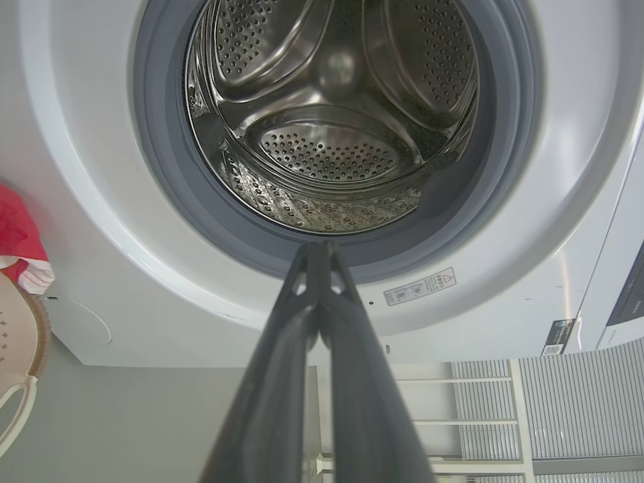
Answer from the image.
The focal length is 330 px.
Q: What depth would a depth sensor at the camera report for the spot at pixel x=251, y=227 in metres?
A: 0.398 metres
Q: which one closer to camera, the spot at pixel x=558, y=325 or the drum at x=333, y=113?
A: the spot at pixel x=558, y=325
Q: So how far away from us is the spot at pixel x=35, y=145 in this picture in metres?
A: 0.295 metres
Q: depth check: the spot at pixel x=400, y=155 vs the spot at pixel x=139, y=359, which is farther
A: the spot at pixel x=400, y=155
